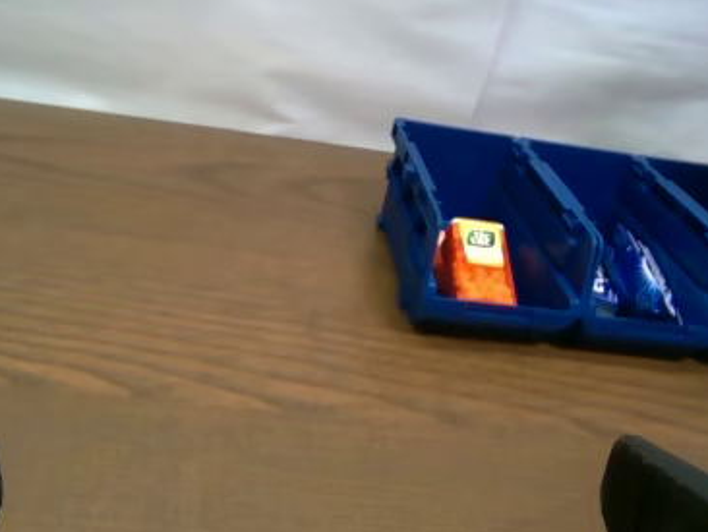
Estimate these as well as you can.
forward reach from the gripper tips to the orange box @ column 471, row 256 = 11 in
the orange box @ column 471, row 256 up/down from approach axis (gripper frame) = 4 in down
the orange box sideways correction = 4 in to the right
